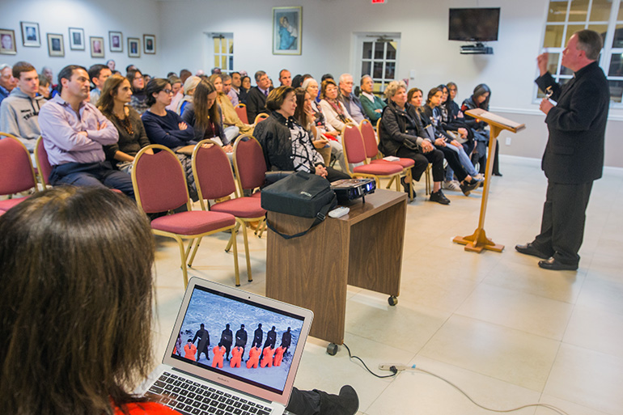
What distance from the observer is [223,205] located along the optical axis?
133 inches

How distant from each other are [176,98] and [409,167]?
11.2ft

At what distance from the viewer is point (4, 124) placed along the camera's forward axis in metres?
4.59

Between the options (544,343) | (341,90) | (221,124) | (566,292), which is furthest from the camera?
(341,90)

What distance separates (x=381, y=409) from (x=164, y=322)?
127 centimetres

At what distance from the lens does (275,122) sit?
383cm

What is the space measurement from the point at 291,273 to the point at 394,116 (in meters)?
3.47

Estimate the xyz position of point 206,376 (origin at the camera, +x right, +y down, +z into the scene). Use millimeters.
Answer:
(-289, 466, 1386)

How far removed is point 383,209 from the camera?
2635 mm

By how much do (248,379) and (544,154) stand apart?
3173 mm

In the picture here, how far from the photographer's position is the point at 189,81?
4945 mm

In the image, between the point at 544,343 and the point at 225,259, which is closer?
the point at 544,343

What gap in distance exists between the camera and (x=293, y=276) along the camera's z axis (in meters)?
2.51

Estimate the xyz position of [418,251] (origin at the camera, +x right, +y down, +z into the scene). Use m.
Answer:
(0.84, 0.35, 3.95)

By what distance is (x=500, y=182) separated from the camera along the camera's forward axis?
672cm

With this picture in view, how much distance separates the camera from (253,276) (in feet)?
11.1

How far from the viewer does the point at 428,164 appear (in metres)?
5.65

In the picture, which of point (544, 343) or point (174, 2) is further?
point (174, 2)

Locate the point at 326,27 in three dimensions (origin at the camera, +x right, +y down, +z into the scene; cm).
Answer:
(30, -357, 995)

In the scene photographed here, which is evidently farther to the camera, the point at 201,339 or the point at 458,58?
the point at 458,58

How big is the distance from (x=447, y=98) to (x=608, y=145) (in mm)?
2746

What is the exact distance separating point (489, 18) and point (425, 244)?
5.48 m

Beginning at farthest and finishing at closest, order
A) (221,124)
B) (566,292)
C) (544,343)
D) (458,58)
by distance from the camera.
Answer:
1. (458,58)
2. (221,124)
3. (566,292)
4. (544,343)
